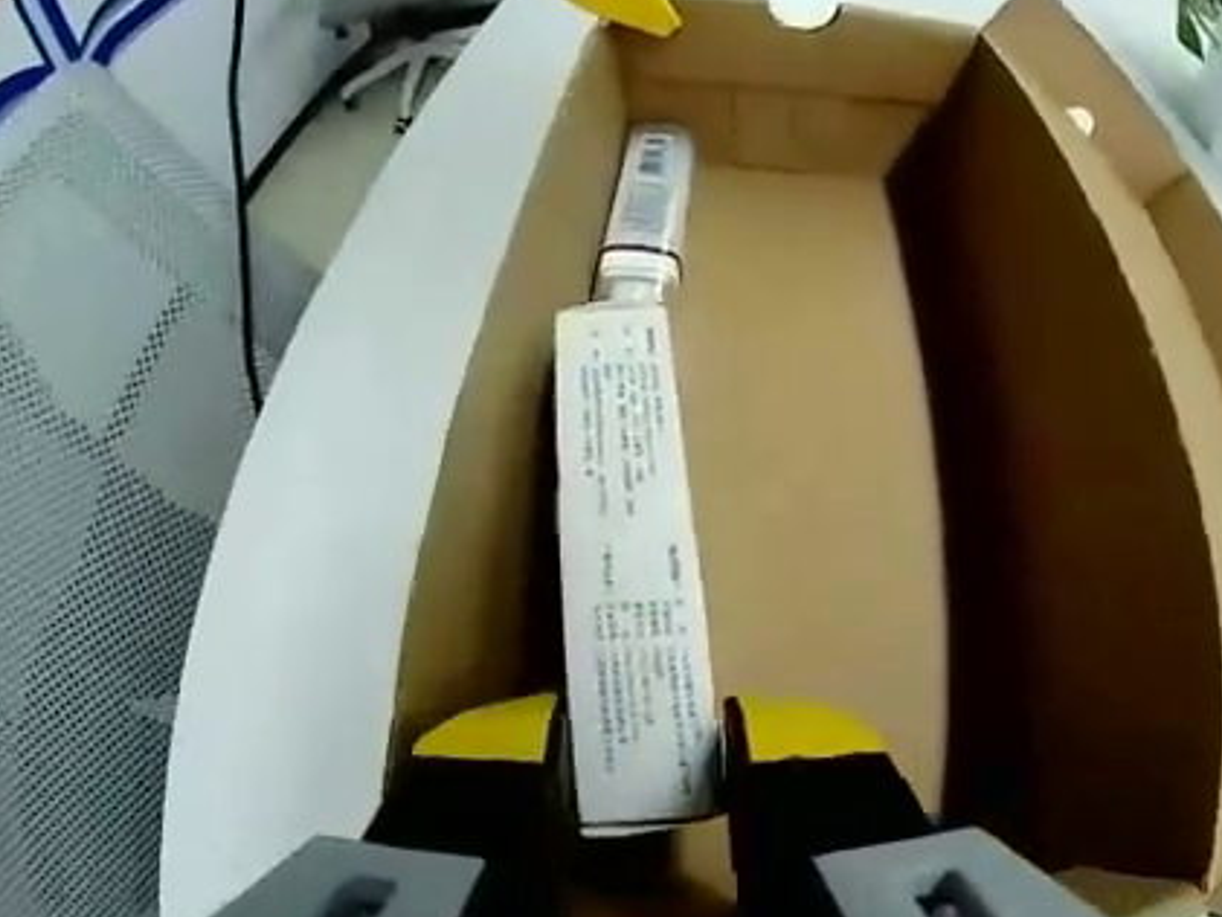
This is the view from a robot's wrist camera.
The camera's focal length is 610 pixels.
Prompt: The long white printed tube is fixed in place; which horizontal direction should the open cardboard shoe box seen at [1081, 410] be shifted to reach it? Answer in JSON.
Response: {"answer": "left"}

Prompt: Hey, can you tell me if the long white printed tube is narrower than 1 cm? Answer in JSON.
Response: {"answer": false}

